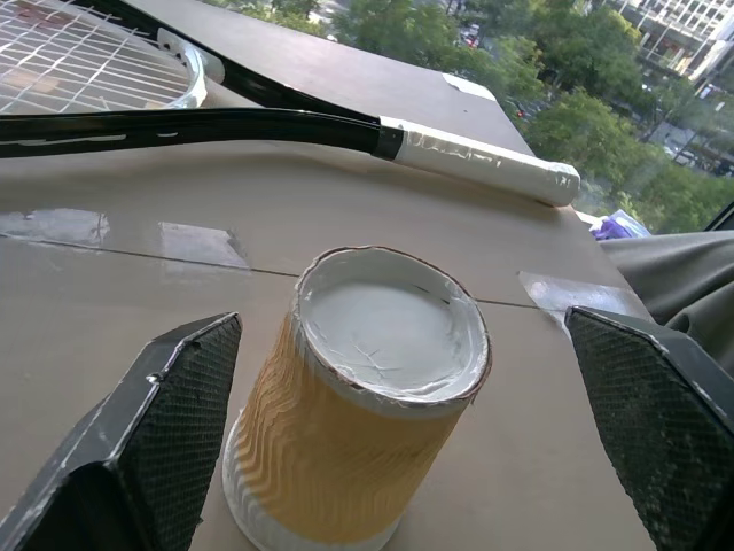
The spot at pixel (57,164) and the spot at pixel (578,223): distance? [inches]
14.6 inches.
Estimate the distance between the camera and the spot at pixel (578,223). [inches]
14.9 inches.
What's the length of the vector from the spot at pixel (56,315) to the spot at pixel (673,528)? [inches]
8.0 inches.
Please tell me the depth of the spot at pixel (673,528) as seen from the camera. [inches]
2.6 inches.
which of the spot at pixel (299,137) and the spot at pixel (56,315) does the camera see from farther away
The spot at pixel (299,137).
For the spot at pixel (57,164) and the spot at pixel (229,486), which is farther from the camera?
The spot at pixel (57,164).
